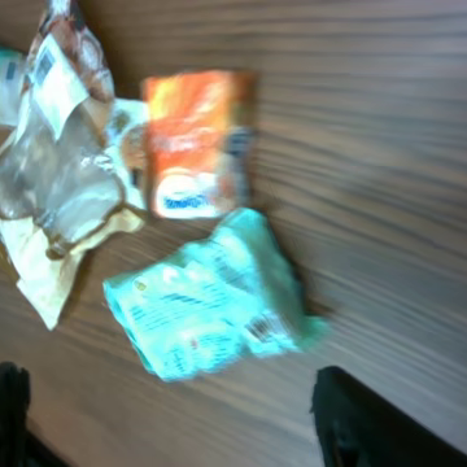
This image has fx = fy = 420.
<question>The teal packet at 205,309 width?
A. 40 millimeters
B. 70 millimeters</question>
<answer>B. 70 millimeters</answer>
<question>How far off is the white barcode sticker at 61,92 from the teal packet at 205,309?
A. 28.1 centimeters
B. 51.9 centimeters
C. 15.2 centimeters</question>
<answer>C. 15.2 centimeters</answer>
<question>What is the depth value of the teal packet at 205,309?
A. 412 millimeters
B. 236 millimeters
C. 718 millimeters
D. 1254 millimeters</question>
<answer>B. 236 millimeters</answer>
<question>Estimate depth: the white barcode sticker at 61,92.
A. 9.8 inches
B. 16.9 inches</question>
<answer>A. 9.8 inches</answer>
